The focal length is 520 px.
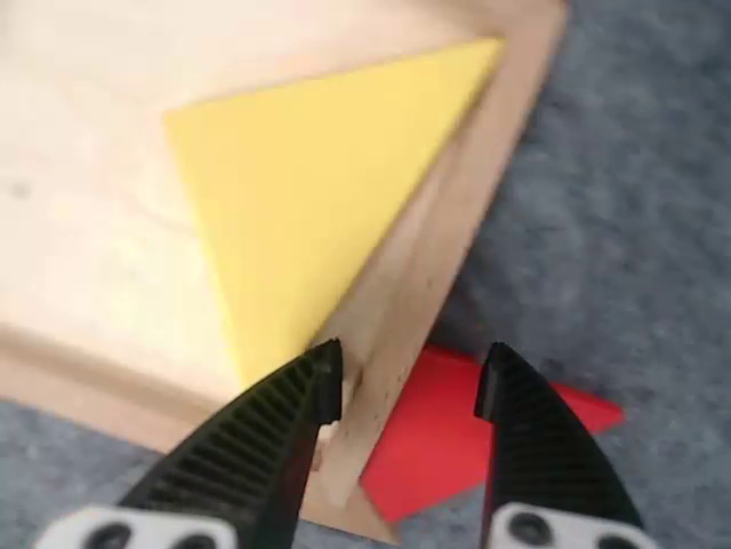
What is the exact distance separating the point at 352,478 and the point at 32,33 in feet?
0.41

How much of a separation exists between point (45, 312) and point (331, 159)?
8.0 cm

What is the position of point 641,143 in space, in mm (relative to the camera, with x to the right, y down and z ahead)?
(62, -27, 114)

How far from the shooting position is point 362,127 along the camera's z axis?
0.11 m

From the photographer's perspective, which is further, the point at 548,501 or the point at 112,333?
the point at 112,333

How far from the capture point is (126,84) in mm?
111

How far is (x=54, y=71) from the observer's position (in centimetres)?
11.0

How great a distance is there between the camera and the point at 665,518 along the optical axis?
0.15 meters

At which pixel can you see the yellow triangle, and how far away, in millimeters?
[307,193], 115 millimeters

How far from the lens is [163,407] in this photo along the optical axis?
0.426ft

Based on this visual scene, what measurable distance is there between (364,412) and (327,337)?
0.02 meters

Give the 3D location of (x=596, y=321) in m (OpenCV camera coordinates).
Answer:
(0.058, 0.013, 0.128)

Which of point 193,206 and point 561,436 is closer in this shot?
point 561,436

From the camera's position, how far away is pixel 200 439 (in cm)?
9.1

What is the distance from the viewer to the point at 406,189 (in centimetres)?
11.4

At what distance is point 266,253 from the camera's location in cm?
11.9

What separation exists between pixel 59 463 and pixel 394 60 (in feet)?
0.44

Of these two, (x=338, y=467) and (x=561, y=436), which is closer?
(x=561, y=436)
